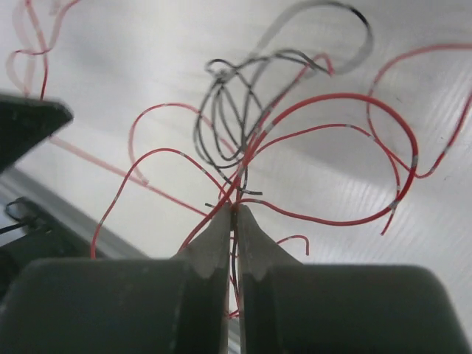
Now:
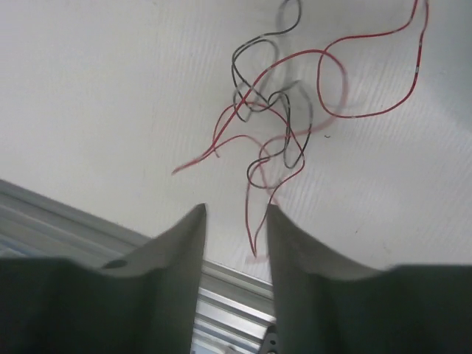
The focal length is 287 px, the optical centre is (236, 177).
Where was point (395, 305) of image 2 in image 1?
on the gripper
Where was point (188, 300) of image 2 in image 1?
on the gripper
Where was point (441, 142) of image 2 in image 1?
out of view
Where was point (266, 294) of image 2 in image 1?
out of view
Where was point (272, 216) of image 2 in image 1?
on the gripper
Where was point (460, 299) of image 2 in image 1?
on the gripper
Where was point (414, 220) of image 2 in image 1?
out of view
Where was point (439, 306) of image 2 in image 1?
on the gripper
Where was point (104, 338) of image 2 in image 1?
on the gripper
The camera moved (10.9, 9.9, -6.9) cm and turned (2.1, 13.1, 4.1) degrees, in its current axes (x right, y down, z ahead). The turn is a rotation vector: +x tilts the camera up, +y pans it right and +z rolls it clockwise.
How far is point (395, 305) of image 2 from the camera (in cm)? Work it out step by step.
Same point in image 1: it moves with the camera, so can't triangulate
Depth by eye ≈ 3.4 cm
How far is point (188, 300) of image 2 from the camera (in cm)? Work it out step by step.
Same point in image 1: it moves with the camera, so can't triangulate
Depth by eye ≈ 9.6 cm
